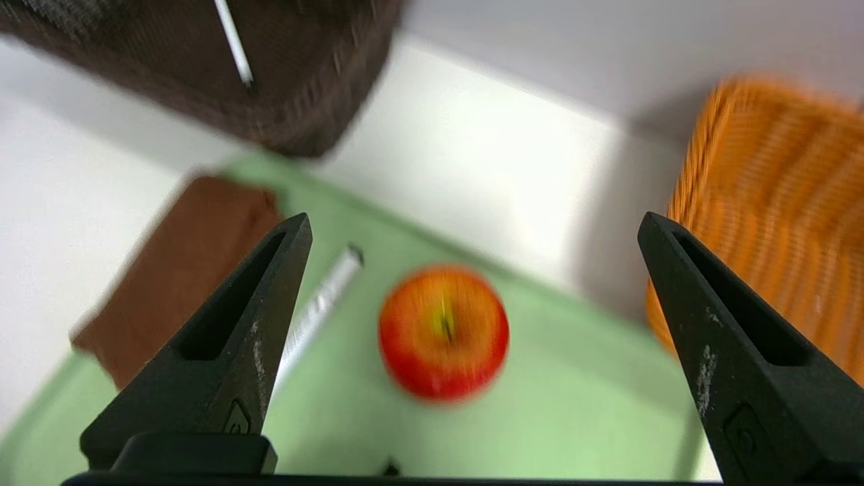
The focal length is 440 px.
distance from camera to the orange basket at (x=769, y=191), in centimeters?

32.1 centimeters

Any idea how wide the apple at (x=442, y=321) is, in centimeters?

7.2 centimeters

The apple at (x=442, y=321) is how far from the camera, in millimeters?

245 millimeters

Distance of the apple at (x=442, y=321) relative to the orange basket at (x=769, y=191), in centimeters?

26.7 centimeters

